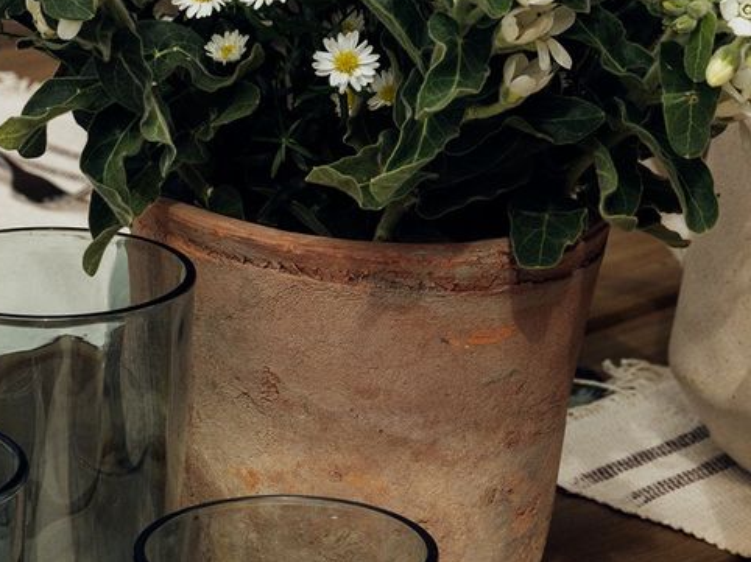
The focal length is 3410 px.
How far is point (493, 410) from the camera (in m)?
1.052
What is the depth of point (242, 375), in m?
1.058
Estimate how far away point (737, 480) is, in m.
1.268
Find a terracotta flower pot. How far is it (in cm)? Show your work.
Pixel: (390, 397)
Edges: (164, 201), (546, 534)
Size in pixels = √((546 − 164)² + (534 − 201)²) = 507 px
Real size ≈ 15.6 cm
Depth = focal length × real size ÷ size in pixels = 3410 × 15.6 ÷ 507 = 104.9 cm
